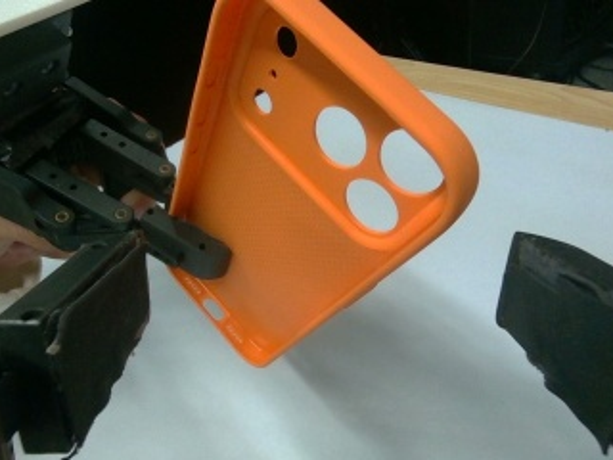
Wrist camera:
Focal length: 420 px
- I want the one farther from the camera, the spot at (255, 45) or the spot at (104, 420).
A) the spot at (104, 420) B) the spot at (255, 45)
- A)
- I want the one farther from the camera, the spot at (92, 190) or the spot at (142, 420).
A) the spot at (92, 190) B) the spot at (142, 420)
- B)
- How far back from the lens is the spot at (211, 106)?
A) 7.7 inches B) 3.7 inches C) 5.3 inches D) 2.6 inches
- C)
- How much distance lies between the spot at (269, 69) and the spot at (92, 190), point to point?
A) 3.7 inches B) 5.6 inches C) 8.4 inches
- A)
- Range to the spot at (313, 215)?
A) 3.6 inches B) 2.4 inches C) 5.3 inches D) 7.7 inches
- C)
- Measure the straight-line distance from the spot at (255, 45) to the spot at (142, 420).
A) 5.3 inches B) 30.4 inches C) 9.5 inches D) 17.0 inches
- C)
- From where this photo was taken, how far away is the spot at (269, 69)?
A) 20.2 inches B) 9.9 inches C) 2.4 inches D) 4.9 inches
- D)
